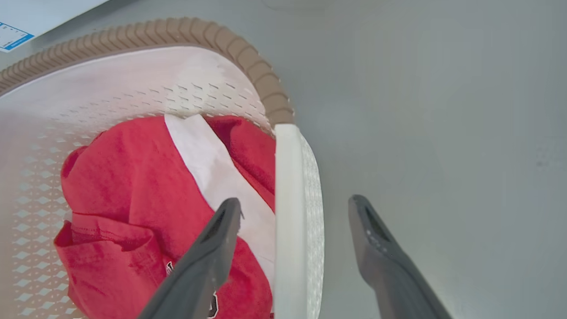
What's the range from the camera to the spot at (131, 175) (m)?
The spot at (131, 175) has a depth from the camera of 0.214 m.
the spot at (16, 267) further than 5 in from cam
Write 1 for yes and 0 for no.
1
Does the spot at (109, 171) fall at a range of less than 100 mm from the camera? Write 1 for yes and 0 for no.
0
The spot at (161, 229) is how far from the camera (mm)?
The spot at (161, 229) lies at roughly 203 mm from the camera.
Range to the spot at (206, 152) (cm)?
Looking through the camera, the spot at (206, 152) is about 19.4 cm away.
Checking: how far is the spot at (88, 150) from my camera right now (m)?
Measured from the camera, the spot at (88, 150) is 0.220 m away.
